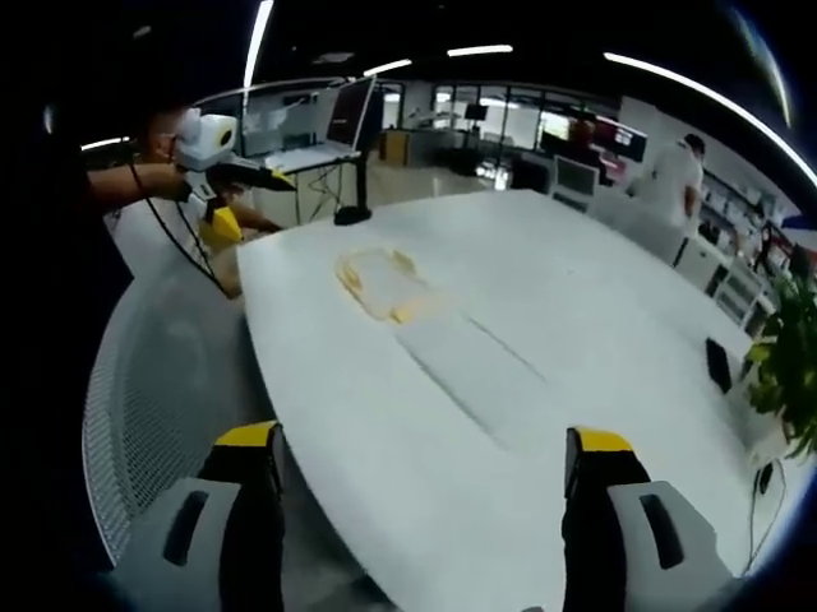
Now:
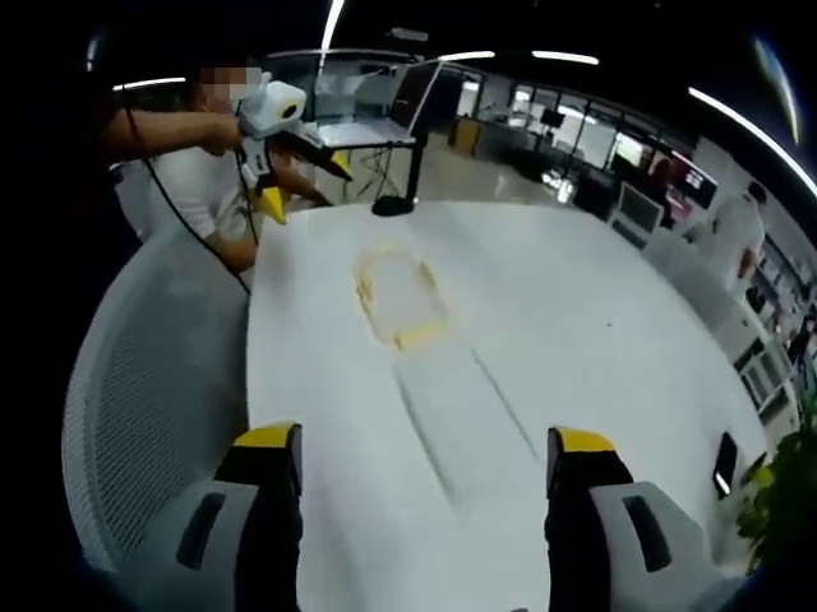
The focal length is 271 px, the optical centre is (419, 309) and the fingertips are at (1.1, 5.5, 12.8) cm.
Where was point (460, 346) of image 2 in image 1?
[452, 311]
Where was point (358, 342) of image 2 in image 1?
[358, 324]
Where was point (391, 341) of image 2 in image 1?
[388, 317]
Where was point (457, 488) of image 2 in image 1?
[485, 420]
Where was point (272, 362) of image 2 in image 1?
[281, 355]
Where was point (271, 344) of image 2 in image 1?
[275, 341]
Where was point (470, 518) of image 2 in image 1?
[504, 442]
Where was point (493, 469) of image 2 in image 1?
[514, 401]
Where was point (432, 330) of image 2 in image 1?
[424, 303]
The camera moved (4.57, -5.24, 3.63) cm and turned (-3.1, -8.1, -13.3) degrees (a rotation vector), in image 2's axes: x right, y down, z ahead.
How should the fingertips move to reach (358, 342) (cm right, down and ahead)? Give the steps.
In image 1: (358, 324)
Lens distortion: small
Corrected for the turn = (358, 324) rotated by (3.1, 8.1, 13.3) degrees = (397, 300)
Parallax in y = 300 − 342 = -42 px
Pixels from centre = 300 − 309 = -9 px
Depth = (focal length × move down − pixels from centre × move ahead) / parallax = (271 × (-5.24) − (-9) × 3.63) / (-42) = (-1420.04 − (-32.67)) / (-42) = -1387.37 / (-42) = 33.0 cm
Right of the camera ≈ -7.6 cm
Down from the camera ≈ 4.1 cm
Offset = (right, down, depth) − fingertips = (-7.6, 4.1, 33.0) − (1.1, 5.5, 12.8) = (-8.7, -1.4, 20.2) cm
Between the fingers? no
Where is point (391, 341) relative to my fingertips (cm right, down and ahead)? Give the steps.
In image 1: (388, 317)
Lens distortion: small
Corrected for the turn = (388, 317) rotated by (3.1, 8.1, 13.3) degrees = (427, 300)
Parallax in y = 300 − 341 = -41 px
Pixels from centre = 300 − 309 = -9 px
Depth = (focal length × move down − pixels from centre × move ahead) / parallax = (271 × (-5.24) − (-9) × 3.63) / (-41) = (-1420.04 − (-32.67)) / (-41) = -1387.37 / (-41) = 33.8 cm
Right of the camera = (x − centre x) × depth / focal length = (391 − 419) × 33.8 / 271 = -3.5 cm
Down from the camera = (y − centre y) × depth / focal length = (341 − 309) × 33.8 / 271 = 4.0 cm
Offset = (right, down, depth) − fingertips = (-3.5, 4.0, 33.8) − (1.1, 5.5, 12.8) = (-4.6, -1.5, 21.0) cm
Between the fingers? no
